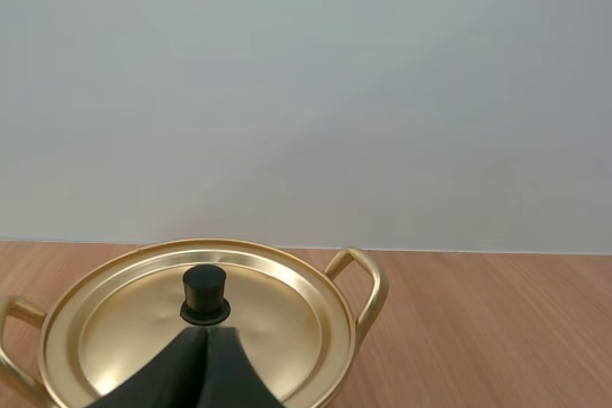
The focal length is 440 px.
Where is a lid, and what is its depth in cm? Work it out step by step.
Pixel: (261, 315)
Edge pixels: (44, 324), (354, 331)
Size in pixels = √((354 - 44)² + (331 - 324)²) = 310 px
Real size ≈ 16.5 cm
Distance from the camera = focal length × real size / size in pixels = 440 × 16.5 / 310 = 23.4 cm
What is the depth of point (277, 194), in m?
0.42
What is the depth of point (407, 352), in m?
0.32
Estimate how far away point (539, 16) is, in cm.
34.8
